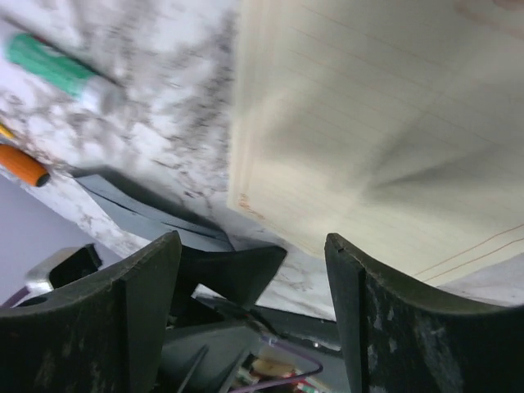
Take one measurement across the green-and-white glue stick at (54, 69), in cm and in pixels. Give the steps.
True span ≈ 1.7 cm
Opposite edges: (48, 81), (63, 55)
Span in the image = √((63 - 48)² + (81 - 55)²) = 30 px
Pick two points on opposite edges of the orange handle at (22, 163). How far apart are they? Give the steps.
True span ≈ 2.7 cm
Opposite edges: (15, 174), (28, 155)
Span in the image = √((28 - 15)² + (174 - 155)²) = 23 px
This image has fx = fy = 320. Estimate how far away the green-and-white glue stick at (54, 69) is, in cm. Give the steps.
Depth = focal length × true span / span in the image = 320 × 1.7 / 30 = 18.1 cm
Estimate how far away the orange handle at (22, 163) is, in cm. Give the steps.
Depth = focal length × true span / span in the image = 320 × 2.7 / 23 = 37.6 cm
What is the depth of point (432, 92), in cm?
10.4
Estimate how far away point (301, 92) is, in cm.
12.8
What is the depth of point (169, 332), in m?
0.203
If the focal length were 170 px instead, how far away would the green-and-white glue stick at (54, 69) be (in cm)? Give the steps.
Depth = focal length × true span / span in the image = 170 × 1.7 / 30 = 9.6 cm
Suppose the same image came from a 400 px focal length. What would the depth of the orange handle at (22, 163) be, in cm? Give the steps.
Depth = focal length × true span / span in the image = 400 × 2.7 / 23 = 47.0 cm
